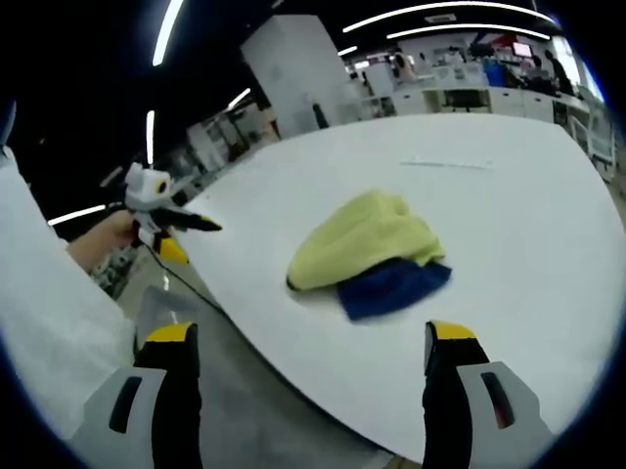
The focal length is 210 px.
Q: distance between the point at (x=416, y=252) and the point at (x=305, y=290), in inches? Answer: approx. 7.5 in
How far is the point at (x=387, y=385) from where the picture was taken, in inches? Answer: approx. 7.0 in
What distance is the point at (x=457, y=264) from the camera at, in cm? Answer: approx. 24.8 cm
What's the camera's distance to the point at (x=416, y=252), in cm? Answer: approx. 25.4 cm
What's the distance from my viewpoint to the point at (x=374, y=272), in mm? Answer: approx. 254 mm
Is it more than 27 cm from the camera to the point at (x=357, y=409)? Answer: no
